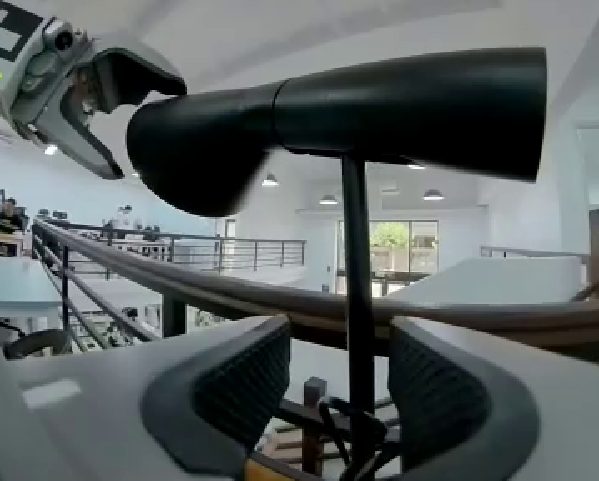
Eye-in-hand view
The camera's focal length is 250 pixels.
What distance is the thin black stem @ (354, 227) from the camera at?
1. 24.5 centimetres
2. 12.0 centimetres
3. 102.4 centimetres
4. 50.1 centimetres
2.
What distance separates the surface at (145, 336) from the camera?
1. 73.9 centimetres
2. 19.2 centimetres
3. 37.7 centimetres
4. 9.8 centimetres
1.
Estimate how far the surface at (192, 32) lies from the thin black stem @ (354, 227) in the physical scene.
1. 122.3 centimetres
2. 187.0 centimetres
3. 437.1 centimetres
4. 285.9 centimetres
3.
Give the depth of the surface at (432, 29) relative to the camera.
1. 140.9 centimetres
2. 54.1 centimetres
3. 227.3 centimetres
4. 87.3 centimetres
3.
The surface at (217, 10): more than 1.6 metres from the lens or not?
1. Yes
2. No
1.
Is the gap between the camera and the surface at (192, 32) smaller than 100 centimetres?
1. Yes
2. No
2.
